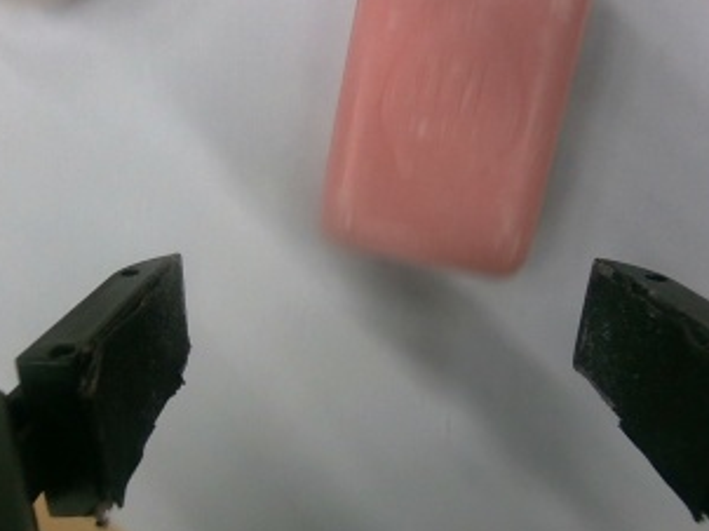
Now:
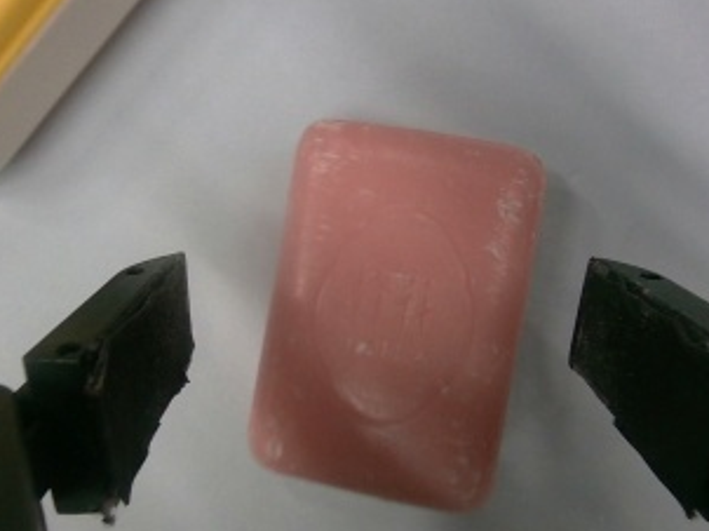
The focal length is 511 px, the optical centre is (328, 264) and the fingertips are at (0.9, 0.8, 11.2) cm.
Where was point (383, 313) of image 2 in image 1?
[443, 98]
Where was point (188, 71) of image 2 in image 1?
out of view
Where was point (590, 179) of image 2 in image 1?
out of view
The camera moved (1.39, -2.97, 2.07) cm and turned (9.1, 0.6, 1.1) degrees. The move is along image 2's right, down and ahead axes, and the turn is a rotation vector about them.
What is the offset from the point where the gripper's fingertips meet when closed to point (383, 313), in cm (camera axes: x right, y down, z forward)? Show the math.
In image 1: (443, 98)
Lens distortion: small
Corrected for the turn = (443, 98) rotated by (-9.1, -0.6, -1.1) degrees = (431, 182)
Disparity in y = 182 - 313 = -131 px
Pixels from centre = 182 - 264 = -82 px
Depth = (focal length · move down - pixels from centre · move ahead) / disparity = (511 · (-2.97) - (-82) · 2.07) / (-131) = (-1517.67 - (-169.74)) / (-131) = -1347.93 / (-131) = 10.3 cm
Right of the camera = (x - centre x) · depth / focal length = (383 - 328) · 10.3 / 511 = 1.1 cm
Down from the camera = (y - centre y) · depth / focal length = (313 - 264) · 10.3 / 511 = 1.0 cm
Offset = (right, down, depth) - fingertips = (1.1, 1.0, 10.3) - (0.9, 0.8, 11.2) = (0.2, 0.2, -0.9) cm
Between the fingers? yes
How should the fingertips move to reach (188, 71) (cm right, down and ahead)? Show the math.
In image 1: out of view, so can't triangulate
Depth by eye ≈ 13.7 cm
Right of the camera = (x - centre x) · depth / focal length = (188 - 328) · 13.7 / 511 = -3.8 cm
Down from the camera = (y - centre y) · depth / focal length = (71 - 264) · 13.7 / 511 = -5.2 cm
Offset = (right, down, depth) - fingertips = (-3.8, -5.2, 13.7) - (0.9, 0.8, 11.2) = (-4.7, -6.0, 2.5) cm
Between the fingers? no
